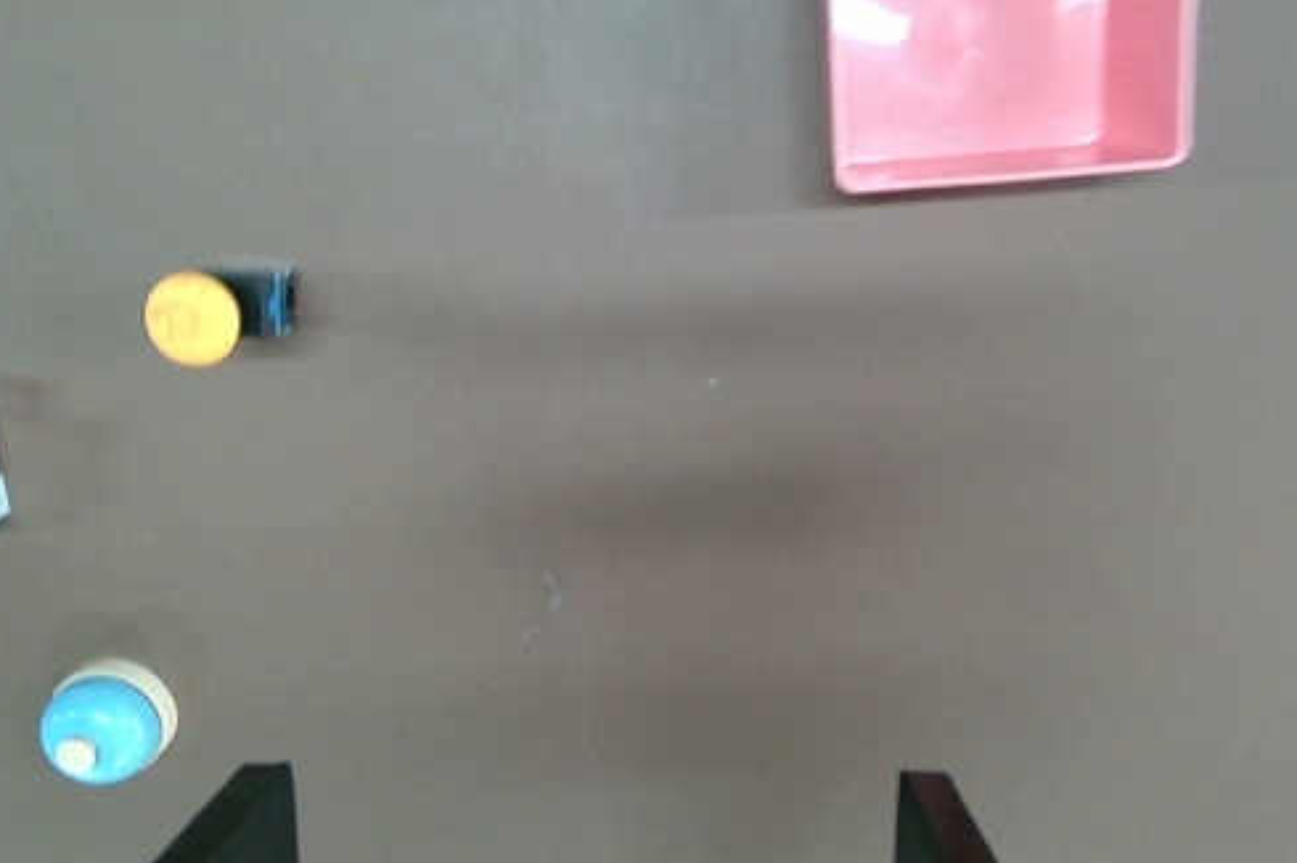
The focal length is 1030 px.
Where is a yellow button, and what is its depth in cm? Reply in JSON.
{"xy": [194, 316], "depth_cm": 42.8}
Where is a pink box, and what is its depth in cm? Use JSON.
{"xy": [1012, 30], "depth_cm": 47.5}
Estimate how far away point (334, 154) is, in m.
0.49
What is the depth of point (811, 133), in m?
0.49
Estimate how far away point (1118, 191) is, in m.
0.49
